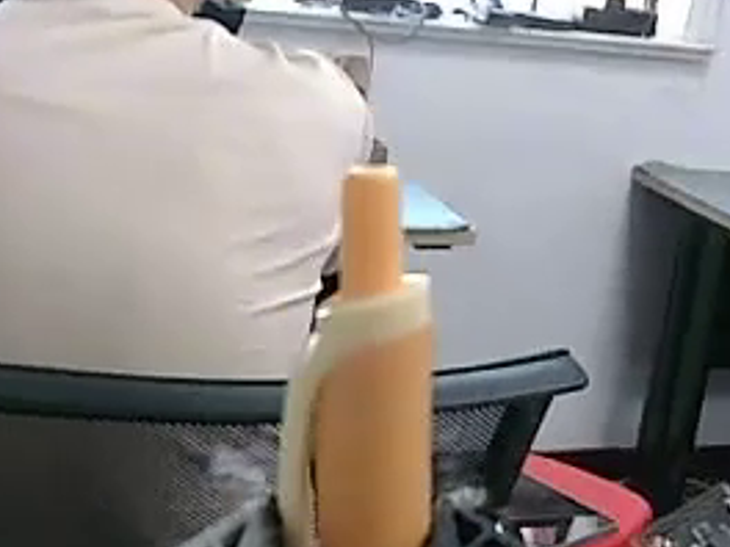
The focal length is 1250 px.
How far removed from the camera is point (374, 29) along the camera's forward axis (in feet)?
8.07

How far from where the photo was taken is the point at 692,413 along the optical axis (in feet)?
8.42

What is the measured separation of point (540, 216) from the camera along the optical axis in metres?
2.62

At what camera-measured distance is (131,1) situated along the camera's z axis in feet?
3.19

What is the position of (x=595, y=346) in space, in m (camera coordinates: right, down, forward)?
(0.505, 0.160, 2.718)

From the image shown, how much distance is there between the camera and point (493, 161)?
2579 millimetres

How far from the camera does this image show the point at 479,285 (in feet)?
8.65

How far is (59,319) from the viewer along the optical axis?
92.5cm

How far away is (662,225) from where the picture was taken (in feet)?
8.79

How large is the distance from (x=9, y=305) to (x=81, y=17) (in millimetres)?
226

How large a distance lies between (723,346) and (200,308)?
185.7 cm

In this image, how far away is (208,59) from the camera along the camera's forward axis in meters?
0.97

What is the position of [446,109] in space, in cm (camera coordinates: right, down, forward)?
(16.5, -33.3, 253.3)

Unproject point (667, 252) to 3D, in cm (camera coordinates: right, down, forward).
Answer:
(65.6, -4.5, 269.7)

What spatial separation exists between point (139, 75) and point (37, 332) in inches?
8.20
